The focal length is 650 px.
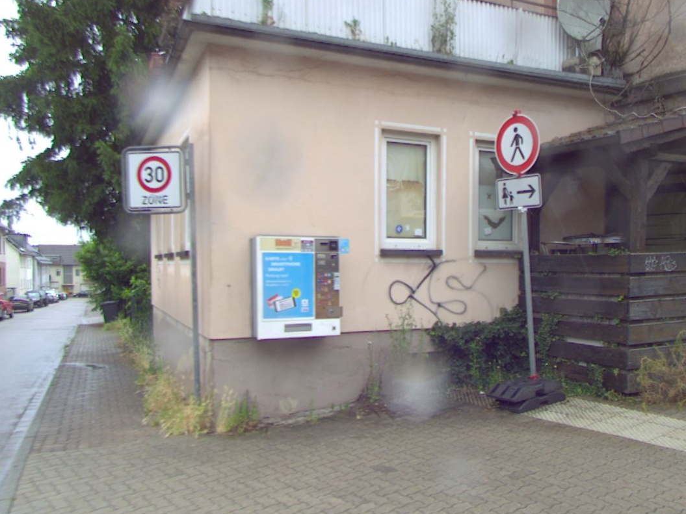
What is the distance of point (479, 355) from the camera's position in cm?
786

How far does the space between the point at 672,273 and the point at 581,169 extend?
221 cm

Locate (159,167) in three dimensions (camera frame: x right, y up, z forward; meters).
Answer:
(-1.96, 0.91, 6.92)

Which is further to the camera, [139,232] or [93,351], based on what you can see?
[93,351]

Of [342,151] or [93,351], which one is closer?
[342,151]

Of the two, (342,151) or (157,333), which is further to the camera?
(157,333)

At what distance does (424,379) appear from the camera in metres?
7.78

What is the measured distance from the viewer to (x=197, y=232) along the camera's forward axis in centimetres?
691

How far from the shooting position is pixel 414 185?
25.8ft

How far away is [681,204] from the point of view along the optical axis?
873 cm

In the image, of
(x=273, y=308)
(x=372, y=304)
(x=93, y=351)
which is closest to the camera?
(x=273, y=308)

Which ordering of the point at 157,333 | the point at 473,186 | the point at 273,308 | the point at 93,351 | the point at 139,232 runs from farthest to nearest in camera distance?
the point at 93,351 → the point at 139,232 → the point at 157,333 → the point at 473,186 → the point at 273,308

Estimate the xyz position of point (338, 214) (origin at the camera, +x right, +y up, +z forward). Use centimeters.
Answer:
(-5, 46, 725)

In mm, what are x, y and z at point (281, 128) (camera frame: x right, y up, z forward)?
(-656, 1327, 6955)

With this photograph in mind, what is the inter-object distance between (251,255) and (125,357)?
7987 millimetres

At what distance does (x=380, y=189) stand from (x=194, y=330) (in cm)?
279

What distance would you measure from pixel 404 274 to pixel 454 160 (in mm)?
1519

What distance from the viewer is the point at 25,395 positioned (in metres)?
9.32

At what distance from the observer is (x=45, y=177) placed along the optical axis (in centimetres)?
1313

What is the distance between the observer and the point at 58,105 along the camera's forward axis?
21.0 feet

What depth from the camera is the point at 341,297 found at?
23.7ft

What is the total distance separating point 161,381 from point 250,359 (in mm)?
2905

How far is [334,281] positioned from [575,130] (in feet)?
9.72
